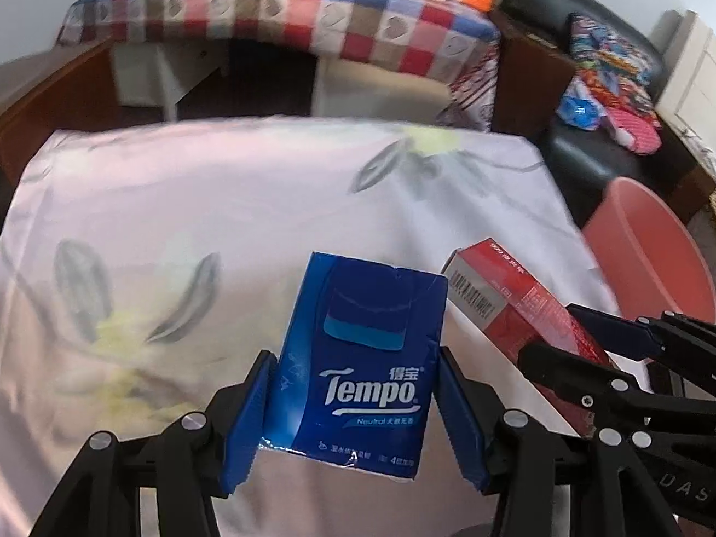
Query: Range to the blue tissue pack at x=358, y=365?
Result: That's 11 centimetres.
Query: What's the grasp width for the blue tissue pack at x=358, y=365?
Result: Maybe 5 centimetres.
